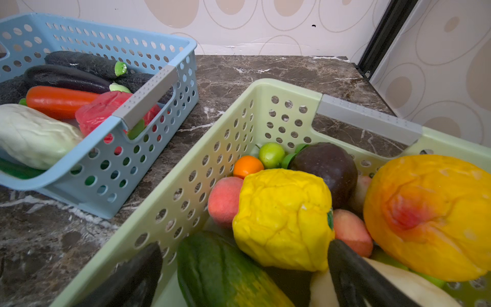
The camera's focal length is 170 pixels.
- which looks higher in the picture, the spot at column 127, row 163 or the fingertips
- The spot at column 127, row 163
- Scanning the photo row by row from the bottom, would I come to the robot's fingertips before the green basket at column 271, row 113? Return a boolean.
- True
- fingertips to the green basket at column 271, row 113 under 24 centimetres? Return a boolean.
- True
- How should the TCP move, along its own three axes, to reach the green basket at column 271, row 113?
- Right 3.1 centimetres; up 3.9 centimetres; forward 12.2 centimetres
